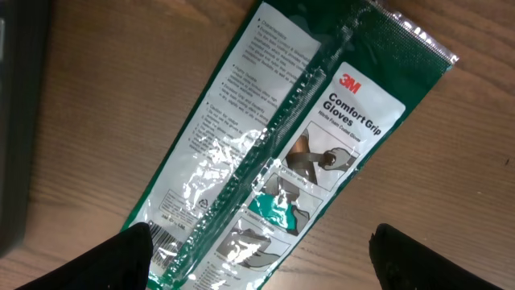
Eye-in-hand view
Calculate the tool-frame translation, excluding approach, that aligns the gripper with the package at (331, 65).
Right 5.0 centimeters, then up 4.2 centimeters.
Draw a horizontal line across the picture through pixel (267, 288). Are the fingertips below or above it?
Above.
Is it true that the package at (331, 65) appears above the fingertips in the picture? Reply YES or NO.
YES.
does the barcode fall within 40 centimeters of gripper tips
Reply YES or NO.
YES.
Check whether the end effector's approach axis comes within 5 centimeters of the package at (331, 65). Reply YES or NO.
NO.
